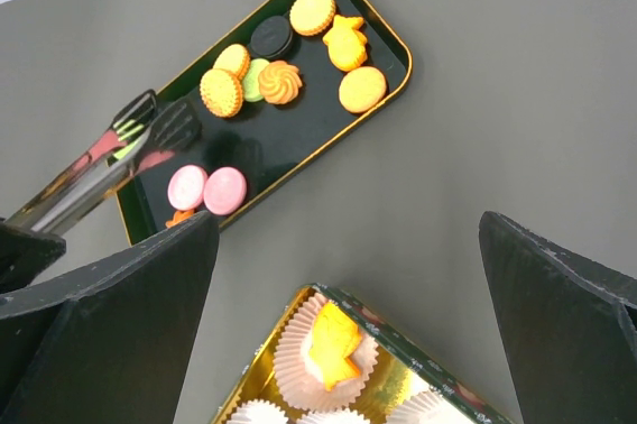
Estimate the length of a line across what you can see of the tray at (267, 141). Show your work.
Actual size ≈ 31.4 cm
Edges: (123, 220), (376, 12)
Size in the image = √((376 - 123)² + (220 - 12)²) = 328 px
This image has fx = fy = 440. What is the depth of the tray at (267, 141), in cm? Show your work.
Depth = focal length × actual size / size in the image = 440 × 31.4 / 328 = 42.1 cm
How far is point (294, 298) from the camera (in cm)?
30.4
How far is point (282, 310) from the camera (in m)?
0.36
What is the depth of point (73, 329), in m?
0.07
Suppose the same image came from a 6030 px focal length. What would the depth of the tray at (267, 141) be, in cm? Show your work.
Depth = focal length × actual size / size in the image = 6030 × 31.4 / 328 = 577.3 cm
